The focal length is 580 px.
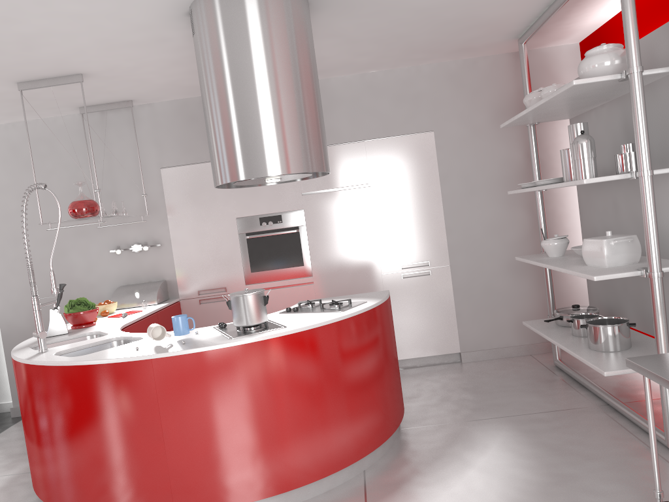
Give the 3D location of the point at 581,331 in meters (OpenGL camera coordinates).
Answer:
(1.63, -0.53, -3.81)

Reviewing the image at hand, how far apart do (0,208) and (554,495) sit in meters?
4.91

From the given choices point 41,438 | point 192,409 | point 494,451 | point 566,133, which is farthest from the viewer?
point 566,133

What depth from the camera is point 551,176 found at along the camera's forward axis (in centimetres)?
497

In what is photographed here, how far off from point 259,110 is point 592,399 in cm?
282

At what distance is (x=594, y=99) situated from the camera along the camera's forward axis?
3.55 m

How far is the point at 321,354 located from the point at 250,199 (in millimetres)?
2402

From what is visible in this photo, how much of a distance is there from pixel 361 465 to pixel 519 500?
0.87 meters

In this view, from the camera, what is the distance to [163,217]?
510 cm

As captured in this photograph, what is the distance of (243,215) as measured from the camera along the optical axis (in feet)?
16.6

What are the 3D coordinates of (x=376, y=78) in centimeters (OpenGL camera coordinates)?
(36, 148, -497)

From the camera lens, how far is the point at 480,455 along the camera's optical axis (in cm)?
319

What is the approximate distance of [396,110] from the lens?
4.98 meters

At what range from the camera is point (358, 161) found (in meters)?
5.01

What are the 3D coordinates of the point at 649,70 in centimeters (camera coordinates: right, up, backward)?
(160, 92, -295)

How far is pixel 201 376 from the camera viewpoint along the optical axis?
2.73 m

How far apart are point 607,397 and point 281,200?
2927mm

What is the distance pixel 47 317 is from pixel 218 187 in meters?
2.87

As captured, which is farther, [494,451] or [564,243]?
[564,243]

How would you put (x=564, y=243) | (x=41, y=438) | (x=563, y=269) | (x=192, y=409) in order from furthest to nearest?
(x=564, y=243)
(x=563, y=269)
(x=41, y=438)
(x=192, y=409)

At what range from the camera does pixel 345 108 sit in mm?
4988

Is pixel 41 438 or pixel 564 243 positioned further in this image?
pixel 564 243
